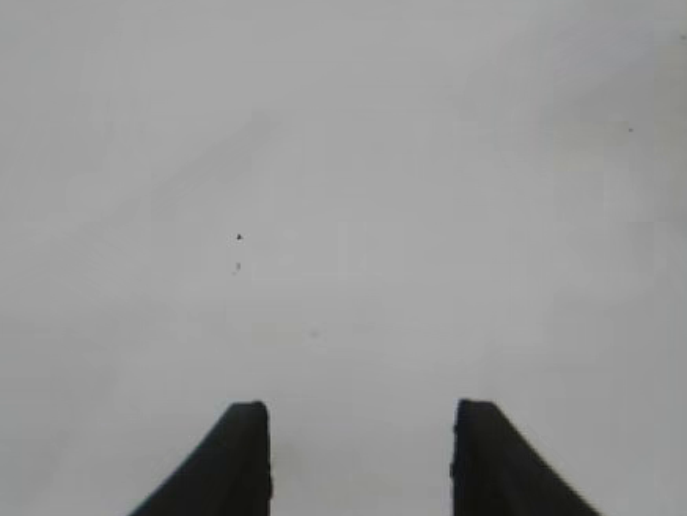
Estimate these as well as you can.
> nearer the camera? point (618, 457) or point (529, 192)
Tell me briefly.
Depth-wise, of point (618, 457) and point (529, 192), the nearer is point (618, 457).
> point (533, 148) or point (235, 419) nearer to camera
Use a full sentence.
Of point (533, 148) and point (235, 419), the lower depth value goes to point (235, 419).
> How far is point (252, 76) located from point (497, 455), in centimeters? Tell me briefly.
Between point (252, 76) and point (497, 455), the distance is 42.9 centimetres.
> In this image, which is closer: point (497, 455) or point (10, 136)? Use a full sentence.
Looking at point (497, 455) and point (10, 136), the camera sits closer to point (497, 455).
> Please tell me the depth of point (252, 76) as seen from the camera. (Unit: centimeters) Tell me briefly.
By my estimate, point (252, 76) is 50.1 centimetres from the camera.
